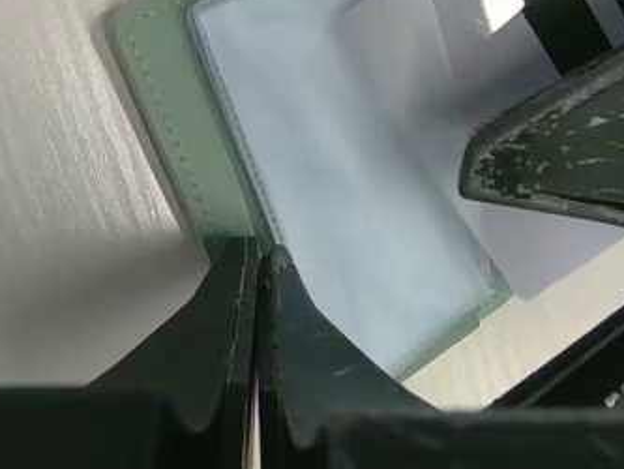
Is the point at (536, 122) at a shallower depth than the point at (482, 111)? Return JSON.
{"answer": true}
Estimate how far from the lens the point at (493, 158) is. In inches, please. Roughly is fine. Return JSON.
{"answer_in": 6}
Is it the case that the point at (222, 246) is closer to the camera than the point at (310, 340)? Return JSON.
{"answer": false}
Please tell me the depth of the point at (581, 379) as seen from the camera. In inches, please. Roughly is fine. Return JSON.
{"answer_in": 9}
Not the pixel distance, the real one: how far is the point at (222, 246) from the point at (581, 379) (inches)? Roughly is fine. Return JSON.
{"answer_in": 5}
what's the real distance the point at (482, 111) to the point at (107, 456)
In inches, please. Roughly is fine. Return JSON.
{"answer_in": 6}
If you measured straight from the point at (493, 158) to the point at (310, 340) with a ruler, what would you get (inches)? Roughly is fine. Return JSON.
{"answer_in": 3}
